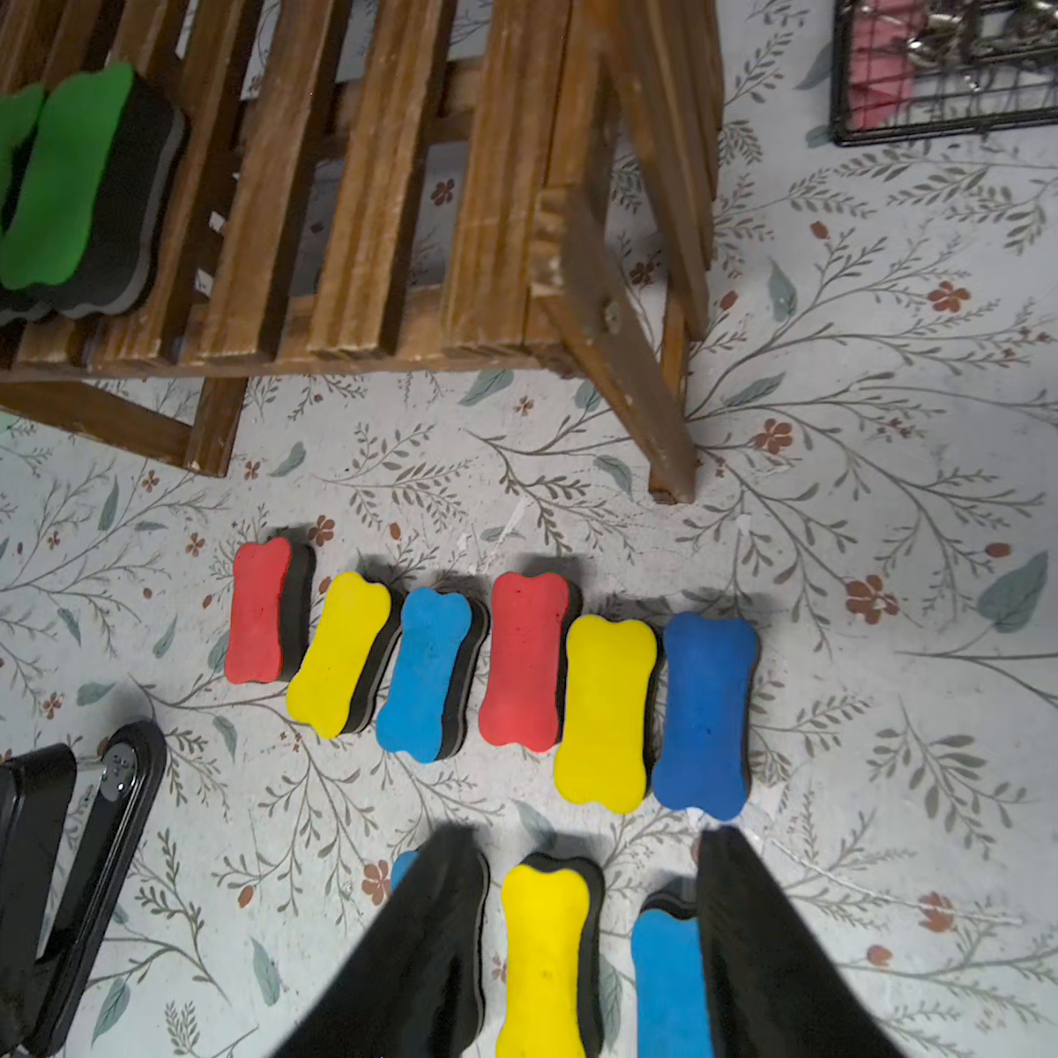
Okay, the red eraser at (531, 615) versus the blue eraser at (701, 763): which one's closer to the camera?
blue eraser
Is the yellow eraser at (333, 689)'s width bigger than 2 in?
no
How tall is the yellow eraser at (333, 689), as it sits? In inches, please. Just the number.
0.8
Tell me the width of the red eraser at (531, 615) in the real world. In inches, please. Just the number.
1.3
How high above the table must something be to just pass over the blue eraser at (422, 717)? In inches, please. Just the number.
0.8
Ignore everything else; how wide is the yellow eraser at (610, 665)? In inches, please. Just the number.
1.3
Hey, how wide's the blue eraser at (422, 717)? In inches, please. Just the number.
1.4
